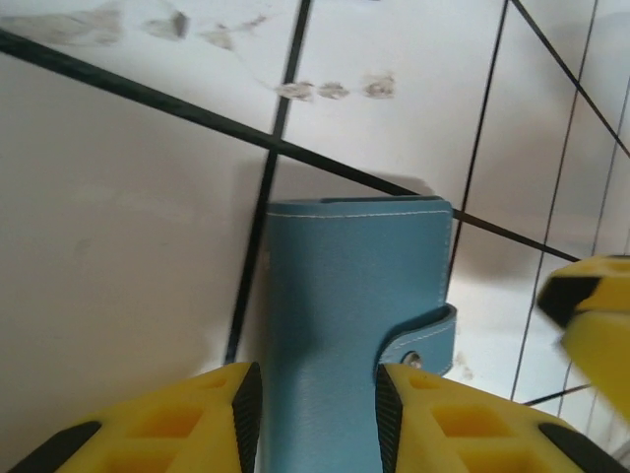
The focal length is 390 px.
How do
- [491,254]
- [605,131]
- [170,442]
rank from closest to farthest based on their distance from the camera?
[170,442], [491,254], [605,131]

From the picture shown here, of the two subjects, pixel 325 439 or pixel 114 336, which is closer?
pixel 114 336

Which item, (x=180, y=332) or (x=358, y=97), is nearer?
(x=180, y=332)

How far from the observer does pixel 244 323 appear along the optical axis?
105 millimetres

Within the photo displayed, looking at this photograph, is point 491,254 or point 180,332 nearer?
point 180,332

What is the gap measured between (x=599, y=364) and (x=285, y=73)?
114 mm

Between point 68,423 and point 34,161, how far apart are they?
2.13 inches

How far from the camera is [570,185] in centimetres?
24.7

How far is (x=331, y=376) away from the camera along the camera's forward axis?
107 millimetres

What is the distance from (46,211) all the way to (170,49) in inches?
1.66

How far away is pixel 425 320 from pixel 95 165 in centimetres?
10.5

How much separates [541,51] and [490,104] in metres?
0.057

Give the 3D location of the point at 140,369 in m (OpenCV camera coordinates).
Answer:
(-0.040, 0.030, 0.089)

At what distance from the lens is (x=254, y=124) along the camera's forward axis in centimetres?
9.9

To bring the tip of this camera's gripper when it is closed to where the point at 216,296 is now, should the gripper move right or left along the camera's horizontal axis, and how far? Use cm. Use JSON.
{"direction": "left", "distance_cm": 2.6}

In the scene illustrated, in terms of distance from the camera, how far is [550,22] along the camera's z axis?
7.78 inches

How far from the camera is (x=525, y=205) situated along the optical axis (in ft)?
0.681

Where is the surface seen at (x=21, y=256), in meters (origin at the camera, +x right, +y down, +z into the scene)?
(-0.055, 0.003, 0.072)

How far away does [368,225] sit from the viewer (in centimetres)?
10.7

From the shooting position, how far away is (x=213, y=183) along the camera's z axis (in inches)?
3.71

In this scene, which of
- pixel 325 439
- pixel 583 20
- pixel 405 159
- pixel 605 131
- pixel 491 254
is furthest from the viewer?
pixel 605 131

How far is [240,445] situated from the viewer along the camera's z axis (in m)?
0.075

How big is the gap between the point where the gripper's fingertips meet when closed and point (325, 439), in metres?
0.028

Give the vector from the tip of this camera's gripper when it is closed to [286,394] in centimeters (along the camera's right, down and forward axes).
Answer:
(-0.8, 0.7, 0.9)

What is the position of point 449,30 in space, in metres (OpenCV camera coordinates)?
(0.051, -0.078, 0.145)

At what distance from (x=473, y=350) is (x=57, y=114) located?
193 millimetres

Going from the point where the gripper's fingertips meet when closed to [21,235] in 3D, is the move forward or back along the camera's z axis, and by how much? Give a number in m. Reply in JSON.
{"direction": "back", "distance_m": 0.022}
